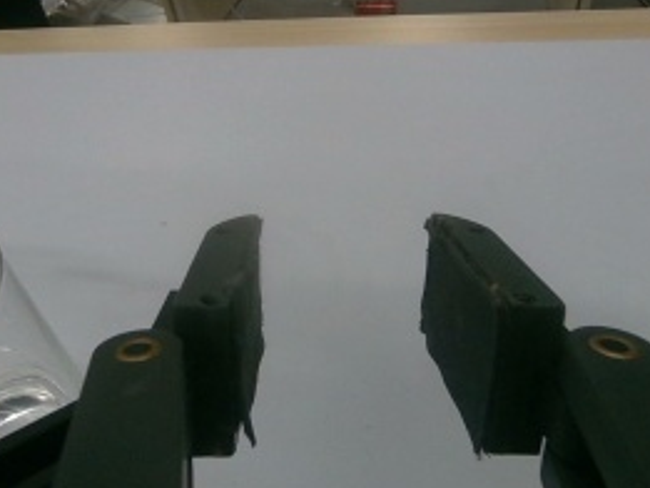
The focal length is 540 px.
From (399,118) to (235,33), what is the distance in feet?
0.710

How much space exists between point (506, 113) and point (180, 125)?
187 mm

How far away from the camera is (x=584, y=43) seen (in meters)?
0.332

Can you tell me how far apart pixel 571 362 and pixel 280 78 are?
1.003 feet

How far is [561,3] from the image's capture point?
1.592m

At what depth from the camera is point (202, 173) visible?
28.7cm

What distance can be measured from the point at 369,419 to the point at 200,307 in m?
0.125

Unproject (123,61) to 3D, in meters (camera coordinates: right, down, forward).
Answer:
(-0.149, -0.135, 0.387)

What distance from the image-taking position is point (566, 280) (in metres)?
0.216

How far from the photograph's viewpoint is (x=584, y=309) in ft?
0.678

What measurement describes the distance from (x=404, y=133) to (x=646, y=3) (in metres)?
1.841

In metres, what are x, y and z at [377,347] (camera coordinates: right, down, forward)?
(0.019, 0.038, 0.204)

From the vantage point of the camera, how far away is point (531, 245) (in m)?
0.230

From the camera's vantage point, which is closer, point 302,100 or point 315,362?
point 315,362

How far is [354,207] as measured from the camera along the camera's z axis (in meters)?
0.256

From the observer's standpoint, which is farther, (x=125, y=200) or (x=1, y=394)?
(x=125, y=200)

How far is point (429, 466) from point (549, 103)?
21.0 cm

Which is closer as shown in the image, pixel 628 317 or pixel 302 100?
pixel 628 317

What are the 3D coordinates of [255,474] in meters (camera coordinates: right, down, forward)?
(-0.023, 0.074, 0.176)

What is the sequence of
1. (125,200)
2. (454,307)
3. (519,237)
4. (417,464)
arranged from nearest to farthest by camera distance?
1. (454,307)
2. (417,464)
3. (519,237)
4. (125,200)

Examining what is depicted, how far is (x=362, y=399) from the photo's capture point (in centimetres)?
19.0

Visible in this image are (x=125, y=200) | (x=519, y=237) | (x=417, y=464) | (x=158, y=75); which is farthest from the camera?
(x=158, y=75)

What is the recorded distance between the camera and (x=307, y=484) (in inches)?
6.80
